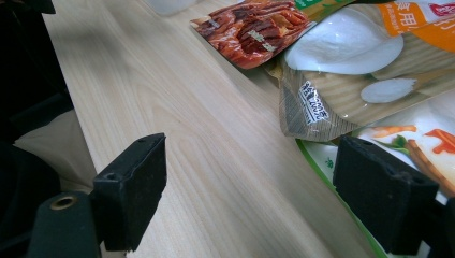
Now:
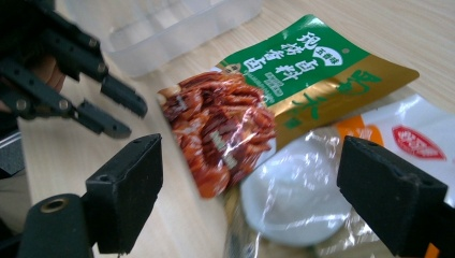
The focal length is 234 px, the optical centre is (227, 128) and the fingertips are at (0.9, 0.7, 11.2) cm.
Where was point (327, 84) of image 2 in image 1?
out of view
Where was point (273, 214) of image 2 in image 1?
[324, 59]
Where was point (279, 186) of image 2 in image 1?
[326, 44]
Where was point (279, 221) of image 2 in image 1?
[332, 61]
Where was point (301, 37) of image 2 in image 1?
out of view
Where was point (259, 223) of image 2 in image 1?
[311, 65]
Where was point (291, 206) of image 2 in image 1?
[341, 54]
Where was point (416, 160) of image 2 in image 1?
out of view
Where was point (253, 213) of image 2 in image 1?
[304, 62]
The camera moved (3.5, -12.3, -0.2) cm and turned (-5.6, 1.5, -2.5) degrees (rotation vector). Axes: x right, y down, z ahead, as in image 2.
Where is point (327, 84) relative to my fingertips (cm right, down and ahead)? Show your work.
Match in image 1: out of view, so can't triangulate
Depth by eye: about 24.0 cm
Right of the camera = (x - centre x) * depth / focal length = (327 - 227) * 24.0 / 234 = 10.3 cm
Down from the camera = (y - centre y) * depth / focal length = (84 - 128) * 24.0 / 234 = -4.5 cm
From the fingertips = (right, down, depth) - fingertips = (10.3, -4.5, 24.0) - (0.9, 0.7, 11.2) = (9.4, -5.2, 12.8) cm
Between the fingers? no
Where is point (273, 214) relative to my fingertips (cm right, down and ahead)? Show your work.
Match in image 1: (324, 59)
Lens distortion: small
Without the rotation = (324, 59) rotated by (5.6, -1.5, 2.5) degrees = (323, 39)
Parallax in y = 39 - 214 = -175 px
Pixels from centre = 39 - 128 = -89 px
Depth = (focal length * move down - pixels from centre * move ahead) / parallax = (234 * (-12.3) - (-89) * (-0.2)) / (-175) = (-2878.2 - 17.8) / (-175) = -2896 / (-175) = 16.5 cm
Right of the camera = (x - centre x) * depth / focal length = (273 - 227) * 16.5 / 234 = 3.2 cm
Down from the camera = (y - centre y) * depth / focal length = (214 - 128) * 16.5 / 234 = 6.1 cm
From the fingertips = (right, down, depth) - fingertips = (3.2, 6.1, 16.5) - (0.9, 0.7, 11.2) = (2.3, 5.4, 5.3) cm
Between the fingers? no
